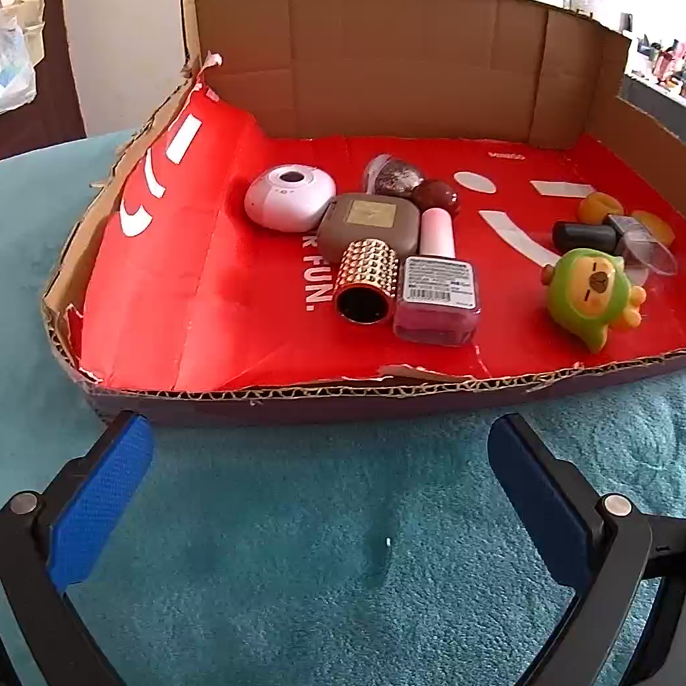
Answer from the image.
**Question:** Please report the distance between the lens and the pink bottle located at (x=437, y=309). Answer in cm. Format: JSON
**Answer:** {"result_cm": 15.3}

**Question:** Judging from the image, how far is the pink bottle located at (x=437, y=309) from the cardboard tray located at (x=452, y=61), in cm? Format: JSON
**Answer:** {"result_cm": 23.8}

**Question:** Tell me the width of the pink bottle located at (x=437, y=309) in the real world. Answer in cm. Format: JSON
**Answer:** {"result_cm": 3.2}

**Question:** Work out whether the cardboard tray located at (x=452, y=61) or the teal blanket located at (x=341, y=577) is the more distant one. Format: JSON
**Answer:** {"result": "cardboard tray"}

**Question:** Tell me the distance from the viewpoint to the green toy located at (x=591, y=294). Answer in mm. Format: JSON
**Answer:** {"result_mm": 147}

